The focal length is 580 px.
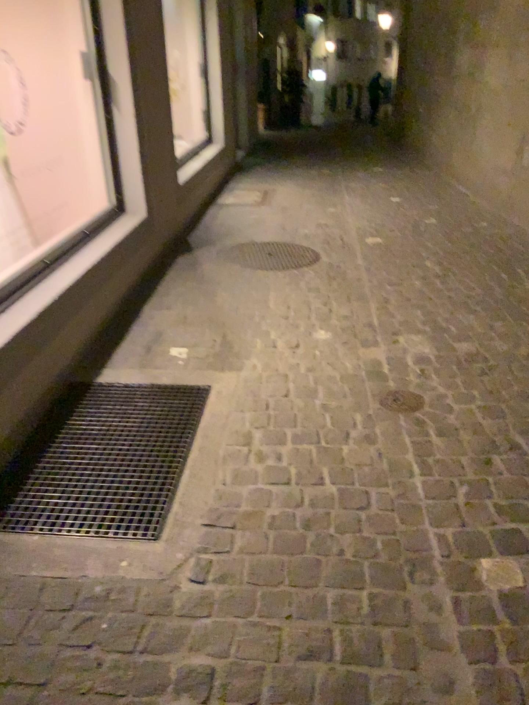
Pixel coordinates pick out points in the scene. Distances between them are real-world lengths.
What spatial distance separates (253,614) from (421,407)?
45.3 inches

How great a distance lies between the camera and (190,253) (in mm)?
4098

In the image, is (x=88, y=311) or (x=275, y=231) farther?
(x=275, y=231)

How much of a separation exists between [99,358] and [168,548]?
129cm

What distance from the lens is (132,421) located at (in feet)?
7.58

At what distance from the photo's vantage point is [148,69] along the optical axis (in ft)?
12.2

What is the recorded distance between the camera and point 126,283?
136 inches

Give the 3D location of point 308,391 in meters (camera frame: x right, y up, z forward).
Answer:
(0.19, -0.20, 2.48)

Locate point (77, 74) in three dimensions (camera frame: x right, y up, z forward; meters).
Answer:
(-1.11, 1.61, 3.47)

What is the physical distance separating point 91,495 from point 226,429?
1.83ft

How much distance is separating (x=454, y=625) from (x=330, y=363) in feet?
4.52

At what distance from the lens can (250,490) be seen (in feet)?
6.37

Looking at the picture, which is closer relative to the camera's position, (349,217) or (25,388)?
(25,388)

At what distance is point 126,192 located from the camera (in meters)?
3.80

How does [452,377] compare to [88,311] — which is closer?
[452,377]

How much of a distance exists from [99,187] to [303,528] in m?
2.81

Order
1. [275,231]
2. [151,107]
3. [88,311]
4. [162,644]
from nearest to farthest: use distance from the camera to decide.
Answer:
1. [162,644]
2. [88,311]
3. [151,107]
4. [275,231]

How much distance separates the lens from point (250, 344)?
2.88 meters

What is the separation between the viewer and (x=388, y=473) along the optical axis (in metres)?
1.99

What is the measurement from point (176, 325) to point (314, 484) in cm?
142

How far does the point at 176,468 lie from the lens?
205 centimetres

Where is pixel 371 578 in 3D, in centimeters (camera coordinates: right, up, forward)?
(30, -64, 160)

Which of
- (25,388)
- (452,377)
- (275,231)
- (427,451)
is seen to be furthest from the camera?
(275,231)
